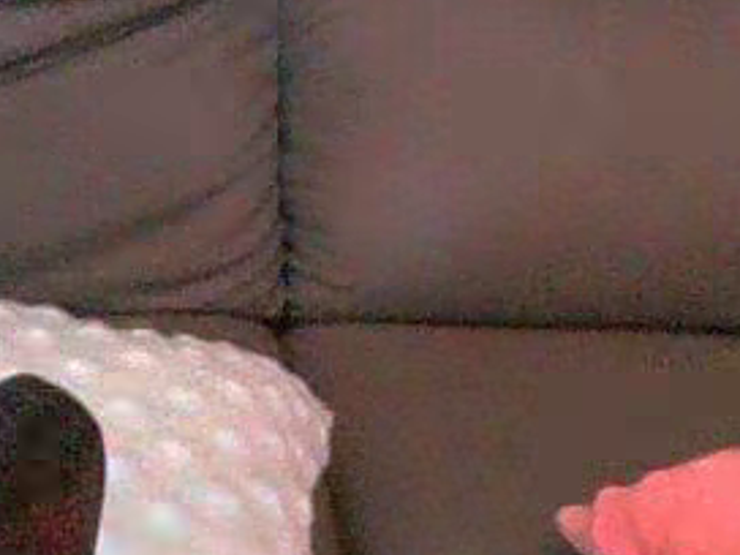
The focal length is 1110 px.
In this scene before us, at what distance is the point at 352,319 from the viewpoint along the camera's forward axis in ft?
1.93

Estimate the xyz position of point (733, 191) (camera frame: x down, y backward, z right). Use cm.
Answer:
(-4.6, -60.5, 19.8)

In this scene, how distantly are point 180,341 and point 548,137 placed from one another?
0.31m

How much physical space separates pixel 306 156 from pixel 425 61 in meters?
0.08

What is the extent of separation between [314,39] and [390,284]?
138 millimetres

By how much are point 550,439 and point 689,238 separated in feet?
0.61

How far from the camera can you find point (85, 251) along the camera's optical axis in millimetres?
537

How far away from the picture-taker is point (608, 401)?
1.664 feet

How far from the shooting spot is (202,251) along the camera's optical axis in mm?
565

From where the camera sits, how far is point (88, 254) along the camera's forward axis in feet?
1.76

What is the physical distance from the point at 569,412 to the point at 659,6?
0.824 feet

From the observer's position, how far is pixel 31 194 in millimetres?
530

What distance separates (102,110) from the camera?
0.55 meters

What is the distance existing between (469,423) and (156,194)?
199 millimetres

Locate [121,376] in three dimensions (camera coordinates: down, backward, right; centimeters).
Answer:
(2.7, -29.3, -6.7)

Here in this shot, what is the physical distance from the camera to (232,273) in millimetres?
573

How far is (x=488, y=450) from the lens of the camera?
0.46m

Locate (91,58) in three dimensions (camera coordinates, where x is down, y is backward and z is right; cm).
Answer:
(-10.7, -54.9, -13.8)
